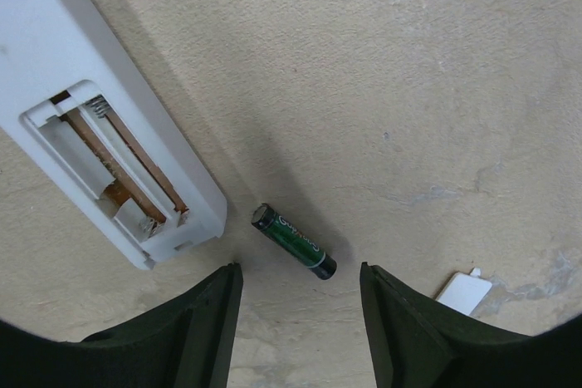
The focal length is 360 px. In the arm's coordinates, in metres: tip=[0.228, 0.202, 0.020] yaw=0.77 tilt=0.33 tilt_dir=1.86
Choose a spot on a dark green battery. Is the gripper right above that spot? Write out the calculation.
Dark green battery: at (271, 222)
Spot straight below the gripper: (300, 257)
Error right in the image ≈ -0.012 m
Error up in the image ≈ 0.020 m
Image right, in the arm's axes = (cos(yaw), sin(yaw)) = (cos(0.77), sin(0.77)) = (0.718, 0.696)
Image up, in the arm's axes = (-sin(yaw), cos(yaw)) = (-0.696, 0.718)
Move = error right * image right + error up * image up = -0.012 * (0.718, 0.696) + 0.020 * (-0.696, 0.718) = (-0.023, 0.006) m
Goal = tip + move = (0.228, 0.202) + (-0.023, 0.006) = (0.205, 0.208) m
Length of the move = sqrt((-0.023)^2 + 0.006^2) = 0.024 m
Lined up (within 0.02 m)? 0.024 >= 0.02, so no
